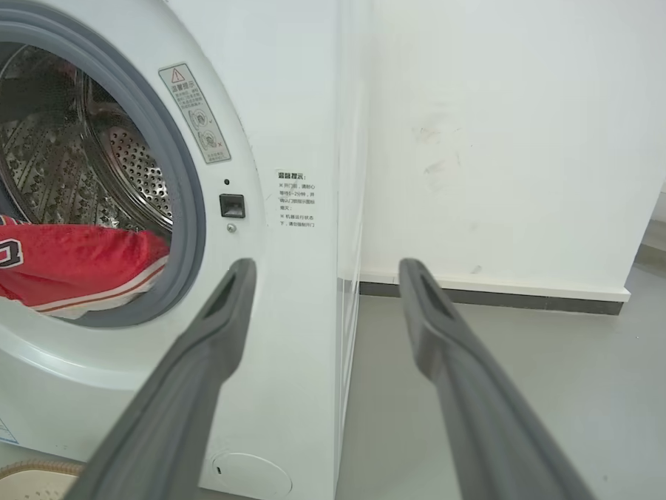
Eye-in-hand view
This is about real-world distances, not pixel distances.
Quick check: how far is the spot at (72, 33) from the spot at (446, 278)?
Roughly 91.2 centimetres
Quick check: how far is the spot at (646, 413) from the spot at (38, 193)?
Roughly 120.6 centimetres
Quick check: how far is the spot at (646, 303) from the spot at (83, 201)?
Roughly 142.6 centimetres
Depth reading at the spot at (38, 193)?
Roughly 61.4 centimetres
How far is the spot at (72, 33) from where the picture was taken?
Roughly 28.0 centimetres
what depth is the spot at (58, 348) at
Roughly 46.8 centimetres
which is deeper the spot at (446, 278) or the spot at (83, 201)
The spot at (446, 278)
